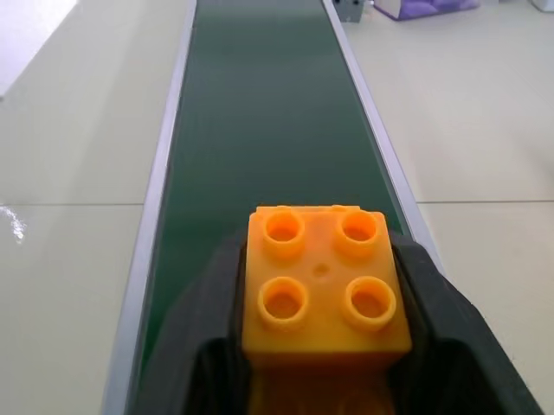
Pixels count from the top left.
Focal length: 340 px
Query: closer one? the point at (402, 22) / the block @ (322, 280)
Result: The block @ (322, 280) is in front.
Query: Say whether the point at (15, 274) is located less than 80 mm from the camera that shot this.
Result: No
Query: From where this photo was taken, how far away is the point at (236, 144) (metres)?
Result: Around 0.139 m.
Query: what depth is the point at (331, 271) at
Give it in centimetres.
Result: It's roughly 7.1 cm from the lens.
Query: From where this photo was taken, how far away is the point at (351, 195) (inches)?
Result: It's about 4.8 in away.
